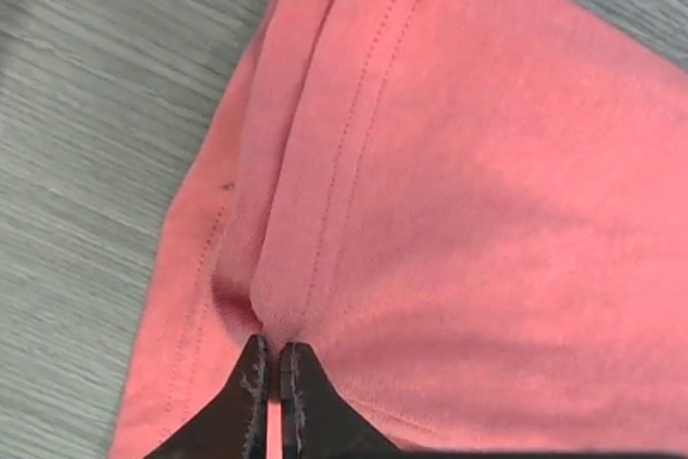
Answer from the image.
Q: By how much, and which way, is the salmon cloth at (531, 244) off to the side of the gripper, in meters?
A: Right 0.073 m.
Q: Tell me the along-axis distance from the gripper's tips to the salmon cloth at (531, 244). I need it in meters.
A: 0.052 m.
